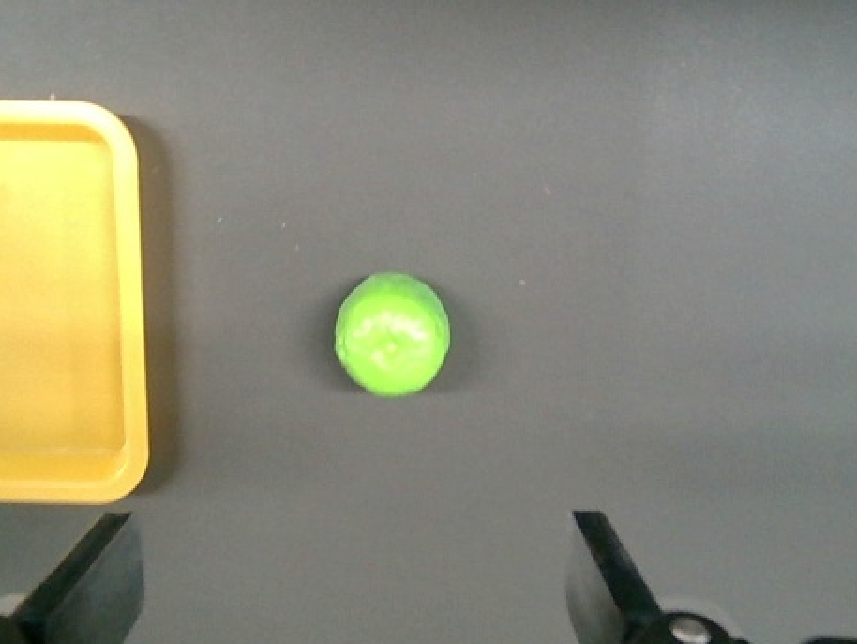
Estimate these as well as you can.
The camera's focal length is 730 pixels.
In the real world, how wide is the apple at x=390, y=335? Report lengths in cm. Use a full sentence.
The apple at x=390, y=335 has a width of 7.0 centimetres.
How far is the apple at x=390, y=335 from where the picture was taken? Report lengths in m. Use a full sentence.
The apple at x=390, y=335 is at a depth of 0.427 metres.
